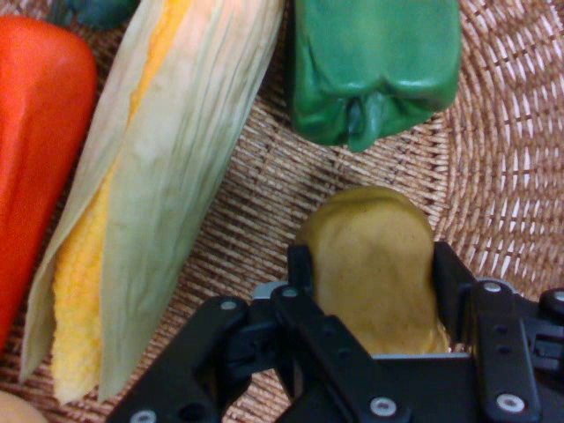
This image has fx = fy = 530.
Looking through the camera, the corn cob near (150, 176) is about 18.8 centimetres away.
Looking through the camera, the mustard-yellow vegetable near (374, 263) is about 18.9 centimetres away.
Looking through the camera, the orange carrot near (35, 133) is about 19.0 centimetres away.
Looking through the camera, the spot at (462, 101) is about 25.2 centimetres away.
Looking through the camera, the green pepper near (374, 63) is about 18.8 centimetres away.
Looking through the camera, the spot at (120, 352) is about 19.0 centimetres away.
